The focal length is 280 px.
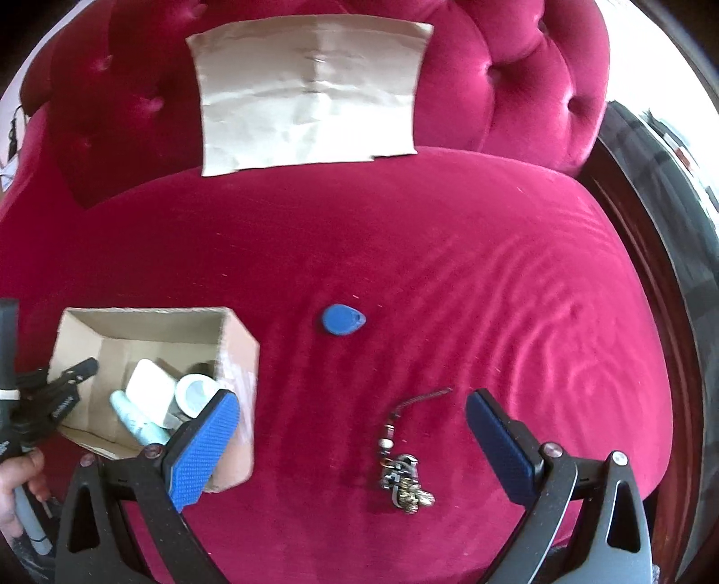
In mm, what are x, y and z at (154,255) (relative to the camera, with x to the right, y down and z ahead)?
(-246, -68, 267)

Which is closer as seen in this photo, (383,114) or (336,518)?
(336,518)

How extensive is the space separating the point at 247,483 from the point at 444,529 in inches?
6.45

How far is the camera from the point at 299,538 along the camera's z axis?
0.525ft

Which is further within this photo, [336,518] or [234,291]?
[234,291]

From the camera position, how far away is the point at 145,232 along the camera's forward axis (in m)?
0.285

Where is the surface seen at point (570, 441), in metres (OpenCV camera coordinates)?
(0.216, 0.131, 0.193)

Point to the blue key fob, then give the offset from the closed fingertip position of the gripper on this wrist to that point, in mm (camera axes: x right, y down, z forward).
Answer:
(343,319), offset (-12, -29, 105)

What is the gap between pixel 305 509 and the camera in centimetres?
17.2

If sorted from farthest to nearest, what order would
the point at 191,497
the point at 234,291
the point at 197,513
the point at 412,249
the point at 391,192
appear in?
1. the point at 391,192
2. the point at 412,249
3. the point at 234,291
4. the point at 197,513
5. the point at 191,497

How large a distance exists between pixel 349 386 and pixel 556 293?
0.827ft

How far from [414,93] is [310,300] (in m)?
0.335

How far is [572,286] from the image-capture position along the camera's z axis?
262 millimetres

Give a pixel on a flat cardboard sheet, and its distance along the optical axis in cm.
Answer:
(310, 90), 28.8 cm

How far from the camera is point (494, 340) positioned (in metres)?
0.233

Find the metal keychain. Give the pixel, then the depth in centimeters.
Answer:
[402, 476], 17.9 centimeters

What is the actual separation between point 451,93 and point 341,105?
0.551ft

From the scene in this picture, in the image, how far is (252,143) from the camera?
1.057 ft

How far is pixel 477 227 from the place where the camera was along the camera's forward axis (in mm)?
286

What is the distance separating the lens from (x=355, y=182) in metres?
0.313
